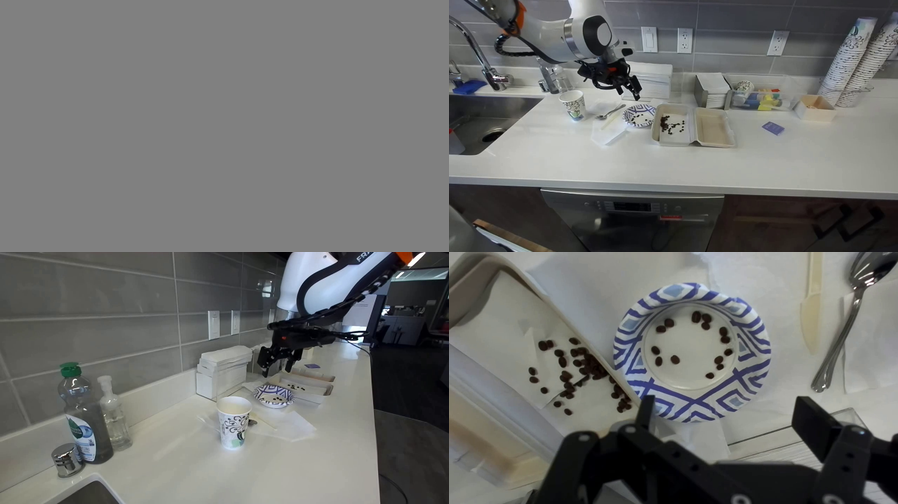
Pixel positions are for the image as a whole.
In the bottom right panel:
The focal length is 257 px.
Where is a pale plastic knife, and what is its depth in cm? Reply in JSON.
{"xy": [811, 318], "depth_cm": 25.1}
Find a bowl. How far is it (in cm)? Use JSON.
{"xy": [690, 347], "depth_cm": 27.5}
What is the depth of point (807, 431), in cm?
14.2
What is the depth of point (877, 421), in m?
0.32
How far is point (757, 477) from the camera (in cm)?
8.9
